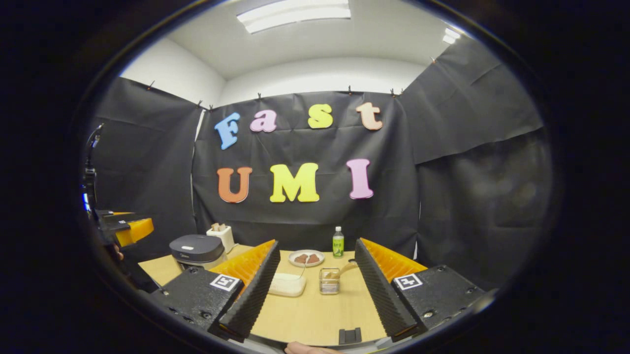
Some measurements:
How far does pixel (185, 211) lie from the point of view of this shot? 89.6 centimeters
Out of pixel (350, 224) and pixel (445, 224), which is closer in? pixel (445, 224)
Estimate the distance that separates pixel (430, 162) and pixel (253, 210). 132.2 centimeters
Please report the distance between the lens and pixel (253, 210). 107.4 centimeters
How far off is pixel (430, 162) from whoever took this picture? 85.2 centimeters
